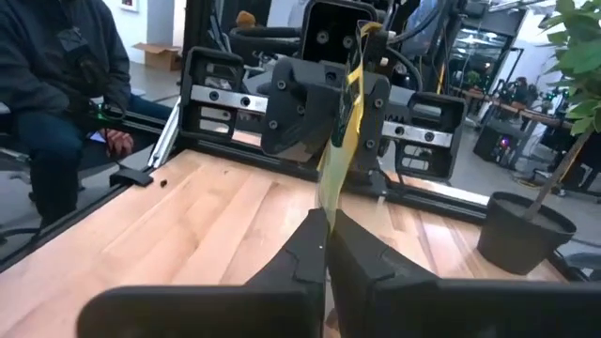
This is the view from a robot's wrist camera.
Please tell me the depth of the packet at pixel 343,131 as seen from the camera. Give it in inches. 4.2 inches
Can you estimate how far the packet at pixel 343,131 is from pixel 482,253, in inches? 20.7 inches
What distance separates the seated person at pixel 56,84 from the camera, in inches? 44.2 inches
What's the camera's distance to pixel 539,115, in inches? 161.4 inches
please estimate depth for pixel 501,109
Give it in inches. 178.5 inches
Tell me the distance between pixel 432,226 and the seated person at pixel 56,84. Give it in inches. 52.9 inches
